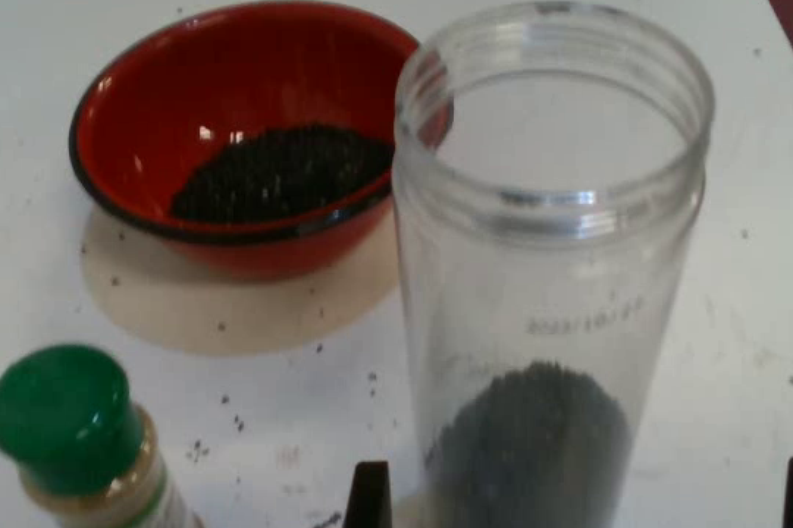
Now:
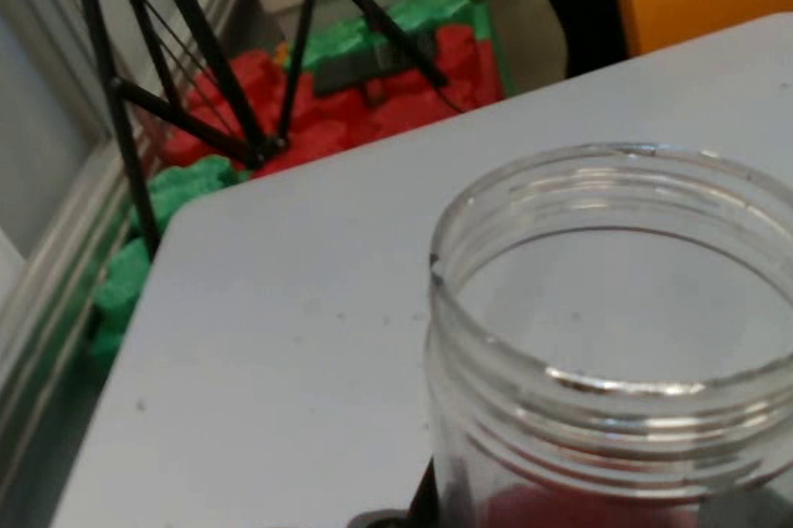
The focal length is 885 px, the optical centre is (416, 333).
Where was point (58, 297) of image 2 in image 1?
out of view
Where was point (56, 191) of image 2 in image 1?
out of view
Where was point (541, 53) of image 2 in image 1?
out of view
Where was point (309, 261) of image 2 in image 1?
out of view
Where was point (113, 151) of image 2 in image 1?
out of view
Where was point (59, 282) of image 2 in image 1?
out of view
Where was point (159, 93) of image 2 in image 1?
out of view
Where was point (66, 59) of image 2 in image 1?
out of view
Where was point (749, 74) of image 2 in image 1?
out of view
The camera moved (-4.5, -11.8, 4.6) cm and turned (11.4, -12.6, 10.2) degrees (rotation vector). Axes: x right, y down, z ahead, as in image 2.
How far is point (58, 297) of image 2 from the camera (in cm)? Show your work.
Match in image 1: out of view, so can't triangulate
Depth: about 84.2 cm
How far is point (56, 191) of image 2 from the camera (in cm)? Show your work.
Match in image 1: out of view, so can't triangulate
Depth: about 100.5 cm
